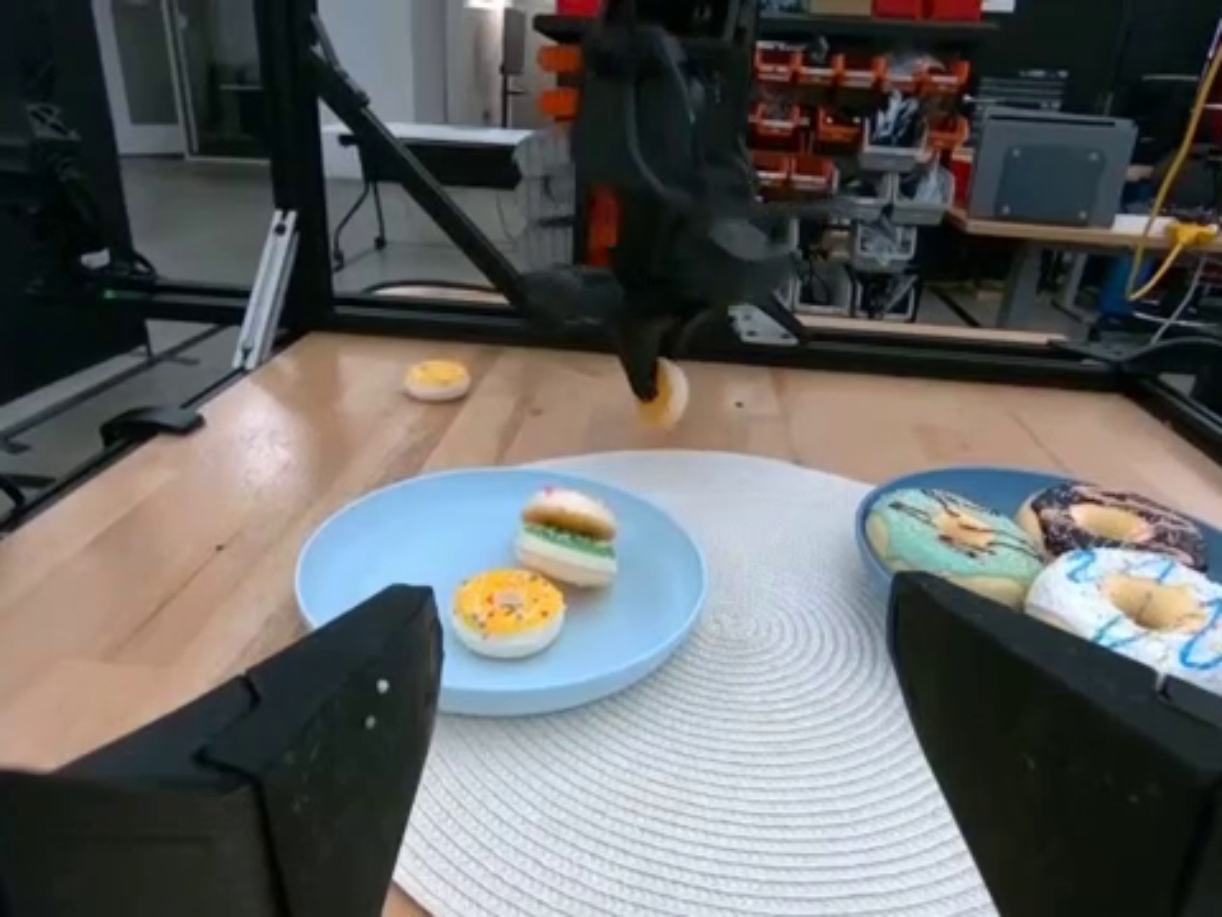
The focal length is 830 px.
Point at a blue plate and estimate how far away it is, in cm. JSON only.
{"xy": [428, 531], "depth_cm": 42.3}
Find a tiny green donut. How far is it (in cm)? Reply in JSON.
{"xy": [945, 536], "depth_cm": 37.5}
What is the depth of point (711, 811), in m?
0.278
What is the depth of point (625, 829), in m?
0.270
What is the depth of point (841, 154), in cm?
219.0
